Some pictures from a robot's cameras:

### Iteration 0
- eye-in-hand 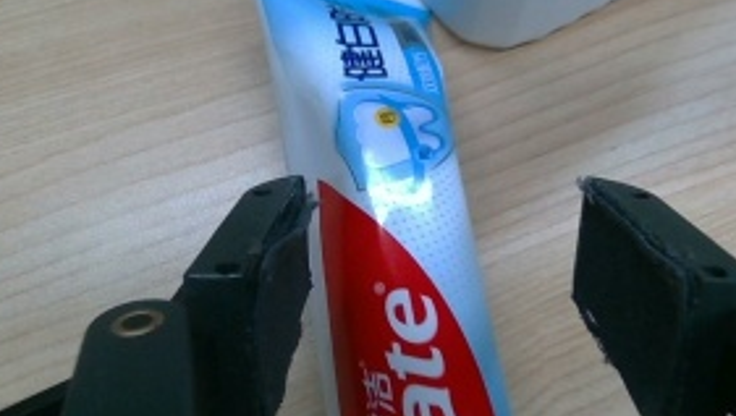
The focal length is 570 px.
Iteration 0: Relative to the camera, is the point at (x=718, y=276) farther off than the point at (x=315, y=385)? Nope.
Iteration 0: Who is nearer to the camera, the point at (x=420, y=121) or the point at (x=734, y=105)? point at (x=420, y=121)

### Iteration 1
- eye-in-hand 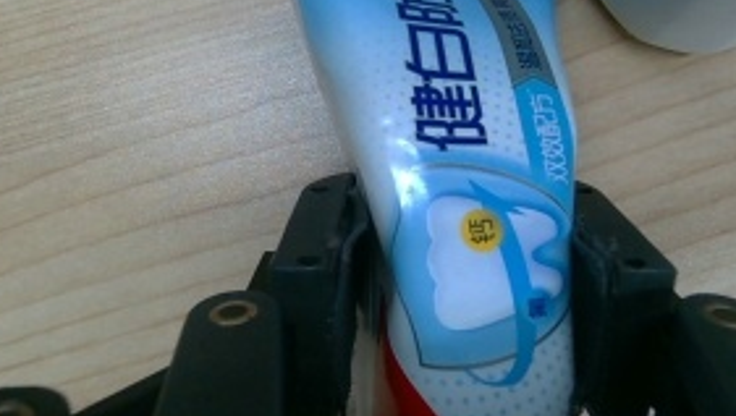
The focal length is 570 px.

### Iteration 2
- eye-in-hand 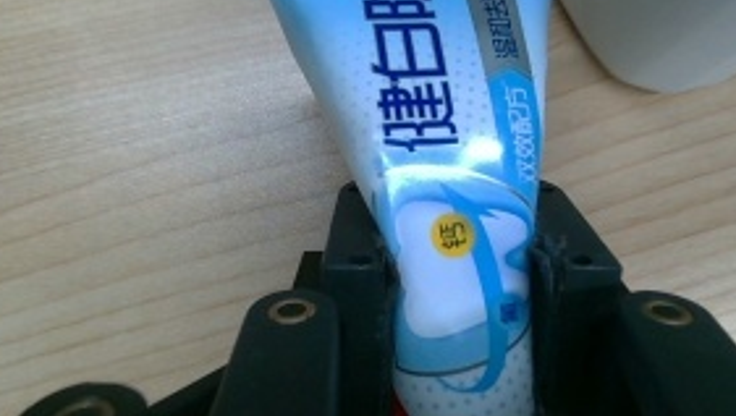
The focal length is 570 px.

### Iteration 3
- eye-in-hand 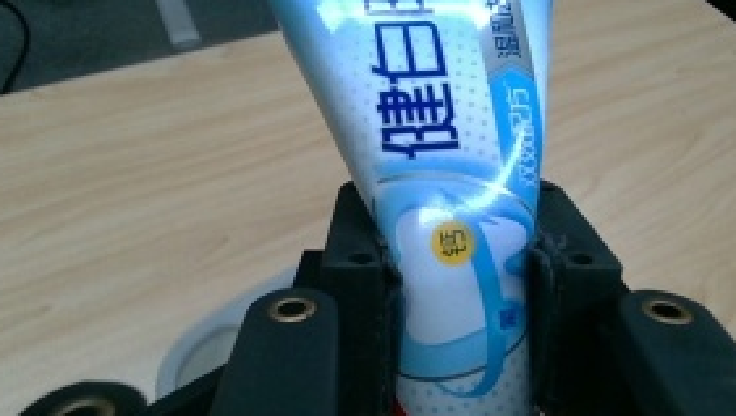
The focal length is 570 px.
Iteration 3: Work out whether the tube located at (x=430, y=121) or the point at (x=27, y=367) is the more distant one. point at (x=27, y=367)
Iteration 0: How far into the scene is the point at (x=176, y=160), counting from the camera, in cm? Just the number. 16.6

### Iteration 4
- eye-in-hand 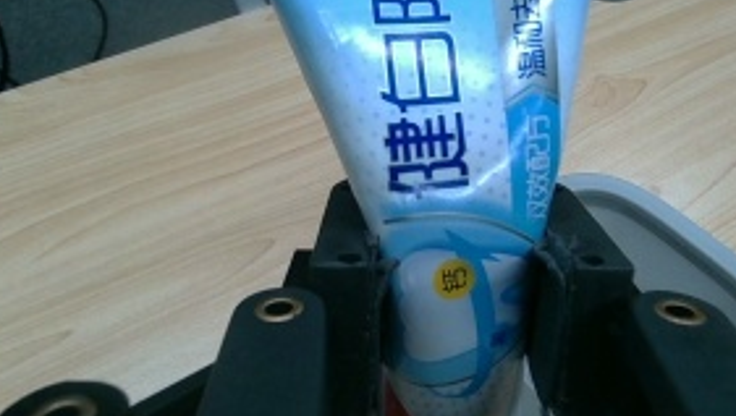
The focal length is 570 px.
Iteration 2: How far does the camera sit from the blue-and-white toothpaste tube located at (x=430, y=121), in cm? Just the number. 8.2
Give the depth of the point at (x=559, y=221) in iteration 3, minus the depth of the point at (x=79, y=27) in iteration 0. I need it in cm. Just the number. -9.2
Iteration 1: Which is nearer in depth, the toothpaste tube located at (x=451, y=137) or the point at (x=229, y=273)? toothpaste tube located at (x=451, y=137)
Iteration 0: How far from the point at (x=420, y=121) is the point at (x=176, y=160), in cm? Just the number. 7.8
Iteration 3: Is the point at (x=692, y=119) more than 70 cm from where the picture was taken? Nope.
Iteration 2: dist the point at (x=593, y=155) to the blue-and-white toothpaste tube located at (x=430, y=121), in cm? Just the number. 7.3
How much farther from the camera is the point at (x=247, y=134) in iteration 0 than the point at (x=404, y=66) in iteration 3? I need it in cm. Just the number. 8.0
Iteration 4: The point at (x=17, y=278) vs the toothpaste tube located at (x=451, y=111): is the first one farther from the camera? Yep.
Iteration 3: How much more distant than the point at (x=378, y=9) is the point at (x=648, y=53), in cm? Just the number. 40.1
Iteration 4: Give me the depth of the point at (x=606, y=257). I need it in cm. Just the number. 7.9
